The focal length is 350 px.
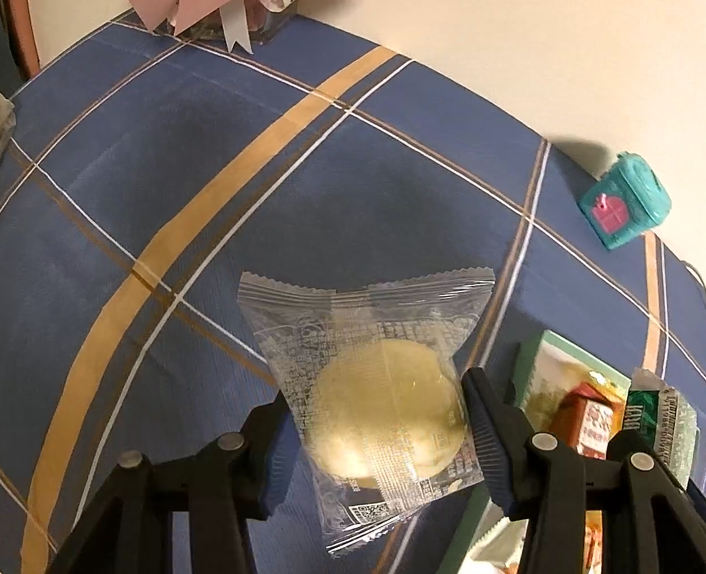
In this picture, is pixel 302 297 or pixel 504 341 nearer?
pixel 302 297

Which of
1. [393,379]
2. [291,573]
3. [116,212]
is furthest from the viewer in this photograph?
[116,212]

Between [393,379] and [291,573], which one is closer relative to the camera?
[393,379]

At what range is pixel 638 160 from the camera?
0.260 m

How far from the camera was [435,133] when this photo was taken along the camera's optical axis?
1.013 feet

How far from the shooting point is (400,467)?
0.091 meters

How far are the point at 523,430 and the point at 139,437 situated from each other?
0.674 feet

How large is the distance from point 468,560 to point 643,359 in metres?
0.270

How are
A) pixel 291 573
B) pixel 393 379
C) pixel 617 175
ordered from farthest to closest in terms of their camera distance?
pixel 617 175 > pixel 291 573 > pixel 393 379

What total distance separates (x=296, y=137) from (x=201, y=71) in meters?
0.149

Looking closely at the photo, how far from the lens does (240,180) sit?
0.812 ft

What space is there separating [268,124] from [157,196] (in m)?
0.113

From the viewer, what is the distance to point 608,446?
107 millimetres

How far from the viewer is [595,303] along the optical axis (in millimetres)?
274

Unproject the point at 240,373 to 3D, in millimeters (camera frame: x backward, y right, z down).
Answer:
(-199, -69, 52)

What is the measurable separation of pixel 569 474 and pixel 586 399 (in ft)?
0.553

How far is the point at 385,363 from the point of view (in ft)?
0.320

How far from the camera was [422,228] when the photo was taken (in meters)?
0.262

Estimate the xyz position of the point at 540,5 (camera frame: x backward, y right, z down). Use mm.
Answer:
(-235, 188, -297)

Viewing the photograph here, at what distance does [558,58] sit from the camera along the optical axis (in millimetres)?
272

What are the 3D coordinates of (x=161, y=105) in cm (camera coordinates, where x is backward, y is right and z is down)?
(-26.2, -18.6, -17.0)

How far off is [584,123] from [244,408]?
1.470 ft

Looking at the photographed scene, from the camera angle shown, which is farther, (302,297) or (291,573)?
(291,573)
